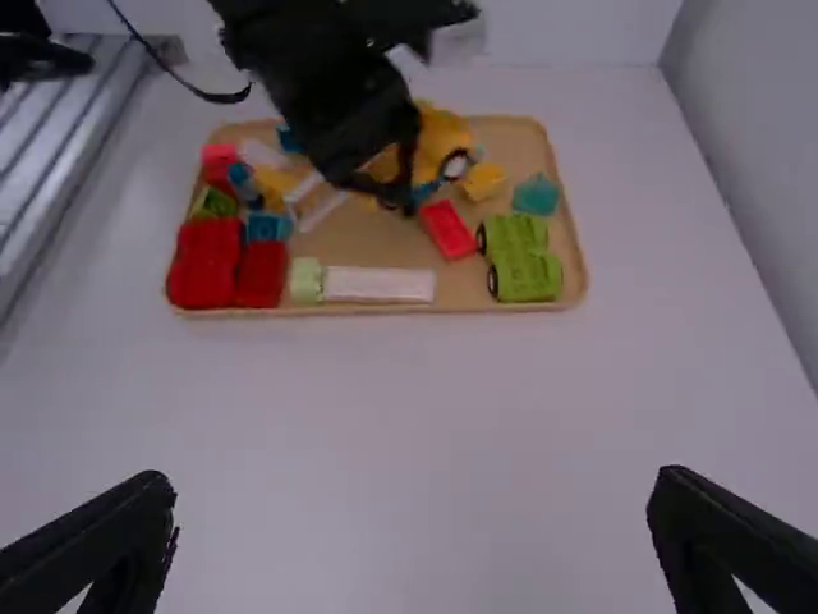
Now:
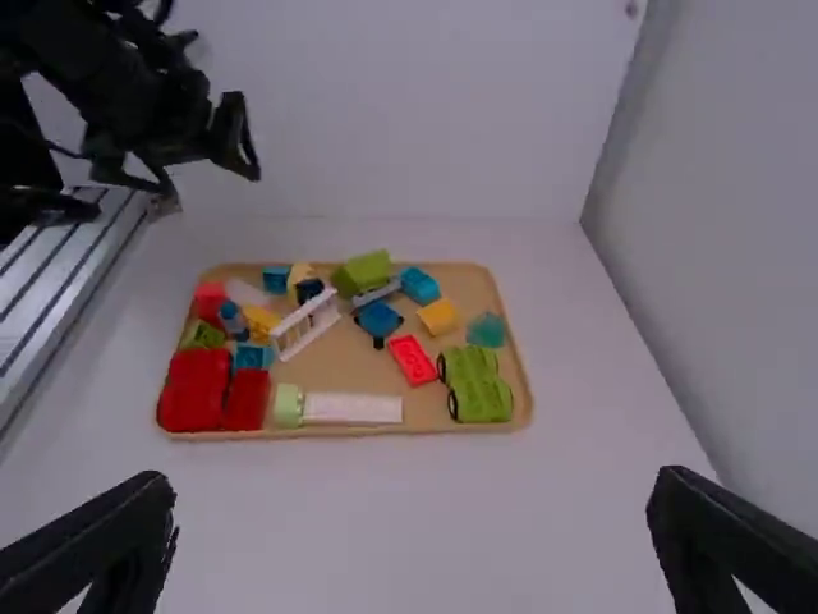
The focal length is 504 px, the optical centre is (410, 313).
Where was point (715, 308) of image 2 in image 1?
out of view
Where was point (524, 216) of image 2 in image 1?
[589, 58]
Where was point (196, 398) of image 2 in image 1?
[205, 273]
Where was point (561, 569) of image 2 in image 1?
[608, 464]
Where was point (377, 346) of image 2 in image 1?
[408, 213]
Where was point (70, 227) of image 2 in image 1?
[64, 80]
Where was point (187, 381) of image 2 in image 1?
[195, 254]
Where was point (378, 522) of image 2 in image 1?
[406, 408]
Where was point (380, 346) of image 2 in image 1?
[411, 213]
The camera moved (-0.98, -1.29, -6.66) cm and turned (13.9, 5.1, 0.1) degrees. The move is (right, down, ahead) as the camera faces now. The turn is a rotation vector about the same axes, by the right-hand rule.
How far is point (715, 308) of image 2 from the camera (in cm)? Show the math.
Same point in image 1: out of view, so can't triangulate
Depth by eye ≈ 52.5 cm
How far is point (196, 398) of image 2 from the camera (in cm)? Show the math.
Same point in image 1: (205, 273)
Lens distortion: small
Without the rotation = (205, 273) rotated by (-13.9, -5.1, -0.1) degrees = (148, 398)
Parallax in x = 148 − 196 = -48 px
Pixels from centre = 148 − 410 = -262 px
Depth = (focal length × move right − pixels from centre × move ahead) ÷ parallax = (504 × (-0.98) − (-262) × (-6.66)) ÷ (-48) = (-493.92 − 1744.92) ÷ (-48) = -2238.84 ÷ (-48) = 46.6 cm
